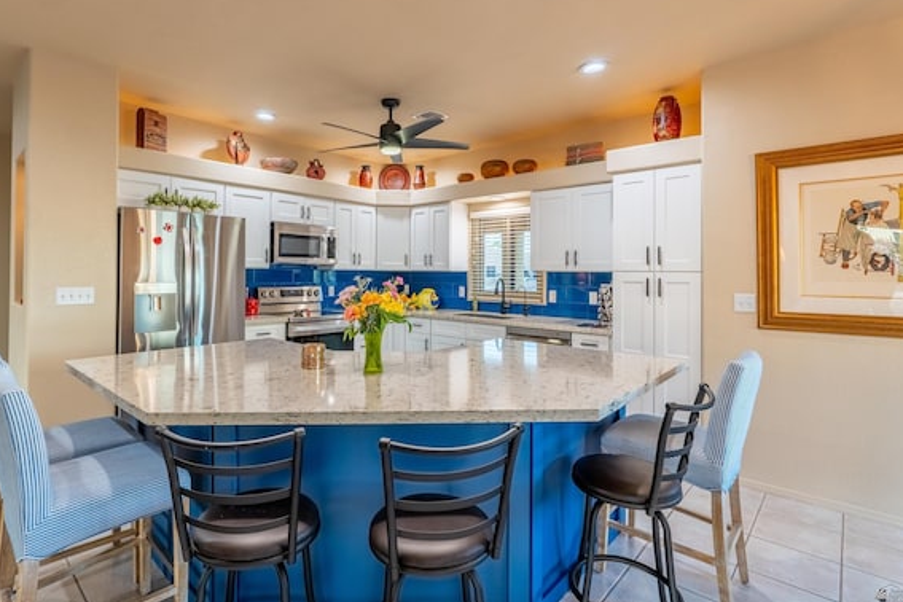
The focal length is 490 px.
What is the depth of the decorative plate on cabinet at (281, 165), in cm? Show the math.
Opposite edges: (260, 160), (298, 167)
Actual span ≈ 37.2 cm
Apparent span = √((298 − 260)² + (167 − 160)²) = 39 px
Depth = focal length × actual span ÷ apparent span = 490 × 37.2 ÷ 39 = 467.4 cm
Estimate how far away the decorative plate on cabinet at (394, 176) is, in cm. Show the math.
Opposite edges: (378, 178), (411, 178)
Actual span ≈ 37.8 cm
Apparent span = 411 − 378 = 33 px
Depth = focal length × actual span ÷ apparent span = 490 × 37.8 ÷ 33 = 561.3 cm
